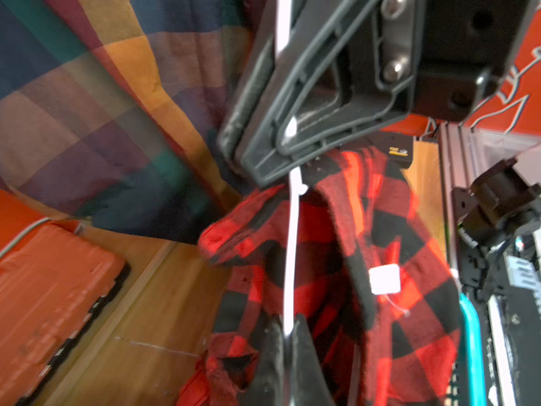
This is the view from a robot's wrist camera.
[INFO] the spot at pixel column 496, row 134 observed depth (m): 0.519
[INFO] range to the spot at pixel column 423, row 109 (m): 0.093
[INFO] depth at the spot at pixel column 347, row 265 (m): 0.118
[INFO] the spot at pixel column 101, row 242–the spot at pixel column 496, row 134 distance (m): 0.940
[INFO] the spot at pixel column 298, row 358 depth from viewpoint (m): 0.070
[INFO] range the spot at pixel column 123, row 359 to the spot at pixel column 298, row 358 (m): 0.417
